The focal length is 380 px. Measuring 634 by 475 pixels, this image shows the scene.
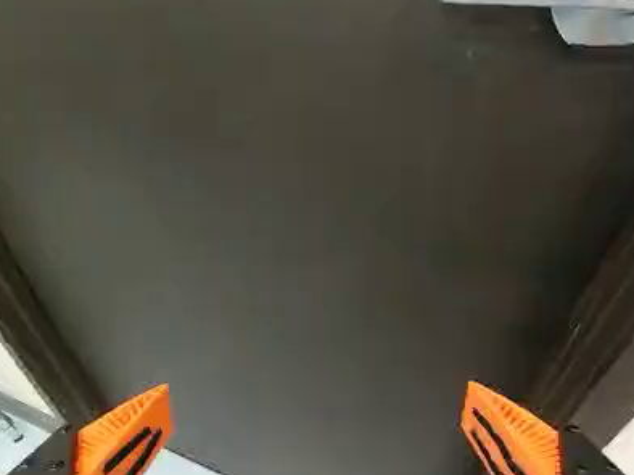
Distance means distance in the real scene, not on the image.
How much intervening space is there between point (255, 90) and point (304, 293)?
0.23 m

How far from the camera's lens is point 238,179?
434 millimetres

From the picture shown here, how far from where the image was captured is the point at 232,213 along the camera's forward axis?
1.513 feet

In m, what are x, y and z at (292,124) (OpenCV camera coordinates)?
(-0.024, -0.102, 0.382)

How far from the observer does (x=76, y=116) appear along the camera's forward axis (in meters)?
0.48

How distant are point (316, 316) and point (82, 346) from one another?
0.63 metres

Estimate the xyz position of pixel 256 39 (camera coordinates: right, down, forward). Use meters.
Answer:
(-0.052, -0.165, 0.358)

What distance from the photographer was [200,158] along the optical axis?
441mm

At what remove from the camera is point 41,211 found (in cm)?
61.2

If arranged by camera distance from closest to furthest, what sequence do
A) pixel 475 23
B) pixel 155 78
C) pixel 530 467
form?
pixel 530 467 → pixel 475 23 → pixel 155 78

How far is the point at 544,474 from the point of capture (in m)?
0.11

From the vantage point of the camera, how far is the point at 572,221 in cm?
32.3

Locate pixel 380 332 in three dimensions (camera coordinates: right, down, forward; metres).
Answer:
(0.079, 0.118, 0.460)

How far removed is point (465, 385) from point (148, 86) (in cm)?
49.0

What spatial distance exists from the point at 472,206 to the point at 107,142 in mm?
422

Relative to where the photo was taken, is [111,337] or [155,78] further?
[111,337]

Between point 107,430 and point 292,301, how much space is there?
0.37 meters

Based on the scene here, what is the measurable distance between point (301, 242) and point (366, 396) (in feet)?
0.84

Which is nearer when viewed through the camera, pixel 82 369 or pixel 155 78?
pixel 155 78

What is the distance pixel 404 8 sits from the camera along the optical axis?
0.31 m

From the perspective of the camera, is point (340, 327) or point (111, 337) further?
point (111, 337)

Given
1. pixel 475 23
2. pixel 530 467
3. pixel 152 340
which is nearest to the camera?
pixel 530 467

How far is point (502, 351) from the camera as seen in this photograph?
15.90 inches
